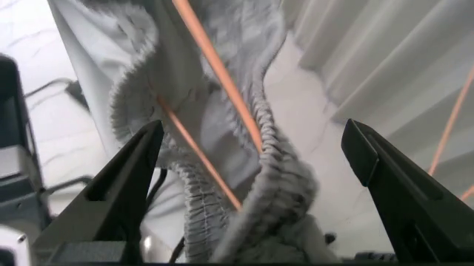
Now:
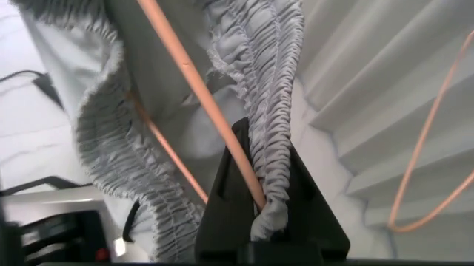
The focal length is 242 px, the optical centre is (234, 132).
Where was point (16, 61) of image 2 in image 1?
[50, 72]
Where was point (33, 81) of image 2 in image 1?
[66, 89]
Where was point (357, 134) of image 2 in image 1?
[381, 127]
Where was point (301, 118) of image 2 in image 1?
[322, 113]
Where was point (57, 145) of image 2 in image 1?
[88, 147]
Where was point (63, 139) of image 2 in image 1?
[93, 141]
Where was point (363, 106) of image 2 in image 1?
[386, 98]
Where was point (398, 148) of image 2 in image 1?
[426, 139]
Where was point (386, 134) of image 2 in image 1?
[413, 126]
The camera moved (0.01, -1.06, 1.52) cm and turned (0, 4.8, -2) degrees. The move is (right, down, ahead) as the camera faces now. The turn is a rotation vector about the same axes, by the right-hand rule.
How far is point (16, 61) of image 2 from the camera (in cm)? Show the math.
Match in image 1: (50, 72)
Lens distortion: small
Corrected for the turn = (50, 72) rotated by (0, -4.8, 2) degrees = (18, 60)
Disparity in x = 18 - 16 = 2 px, too small to triangulate
Estimated depth ≈ 115.9 cm
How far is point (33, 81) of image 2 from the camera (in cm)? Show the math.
Match in image 1: (66, 89)
Lens distortion: small
Corrected for the turn = (66, 89) rotated by (0, -4.8, 2) degrees = (36, 80)
Disparity in x = 36 - 33 = 3 px, too small to triangulate
Estimated depth ≈ 112.9 cm
